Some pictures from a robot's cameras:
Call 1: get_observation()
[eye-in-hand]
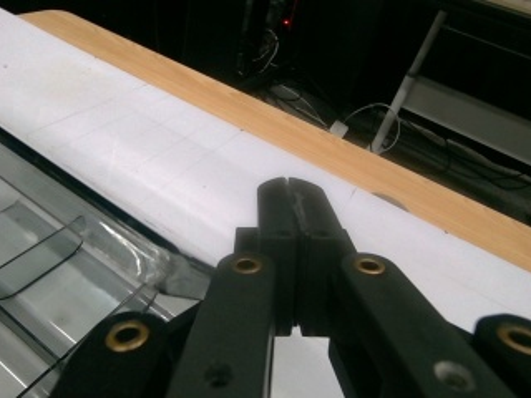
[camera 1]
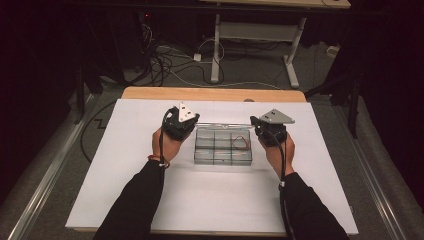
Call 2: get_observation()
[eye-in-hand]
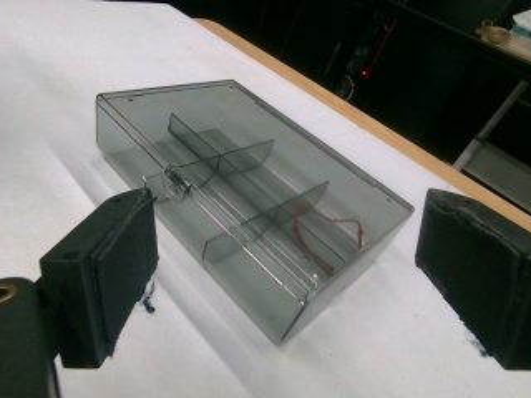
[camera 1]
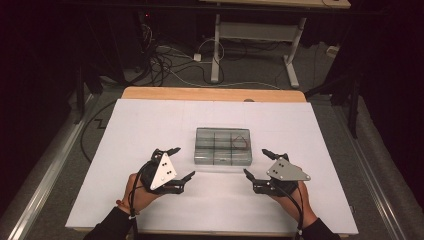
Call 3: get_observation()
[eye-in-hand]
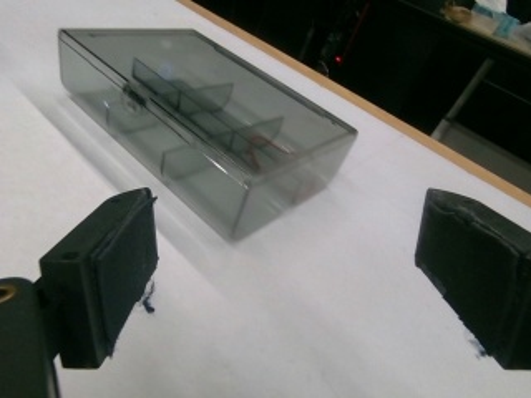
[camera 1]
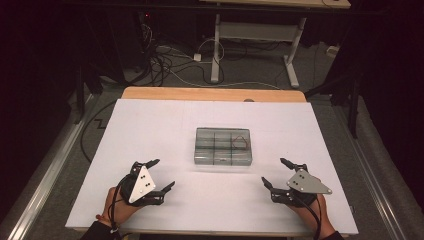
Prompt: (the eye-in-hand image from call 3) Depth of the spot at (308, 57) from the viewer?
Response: 185.3 centimetres or so.

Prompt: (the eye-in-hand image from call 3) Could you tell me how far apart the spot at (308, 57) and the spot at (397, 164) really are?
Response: Around 165.8 centimetres, point to point.

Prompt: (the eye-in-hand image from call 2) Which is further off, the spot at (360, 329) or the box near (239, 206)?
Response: The box near (239, 206), it's more distant.

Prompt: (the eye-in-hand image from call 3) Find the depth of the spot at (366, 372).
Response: It's about 17.0 centimetres away.

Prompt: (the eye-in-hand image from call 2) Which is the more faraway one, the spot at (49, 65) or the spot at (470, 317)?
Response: The spot at (49, 65).

